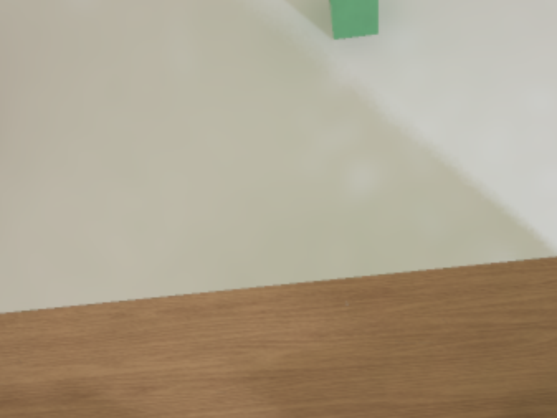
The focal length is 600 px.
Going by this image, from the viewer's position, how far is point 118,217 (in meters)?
1.44

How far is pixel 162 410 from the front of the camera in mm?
497

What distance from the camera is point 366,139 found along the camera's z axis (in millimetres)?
1463

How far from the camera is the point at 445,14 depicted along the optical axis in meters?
1.67

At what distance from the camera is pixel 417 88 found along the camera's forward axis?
1.53 m

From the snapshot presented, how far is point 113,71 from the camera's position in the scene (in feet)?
5.65

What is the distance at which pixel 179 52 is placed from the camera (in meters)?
1.73
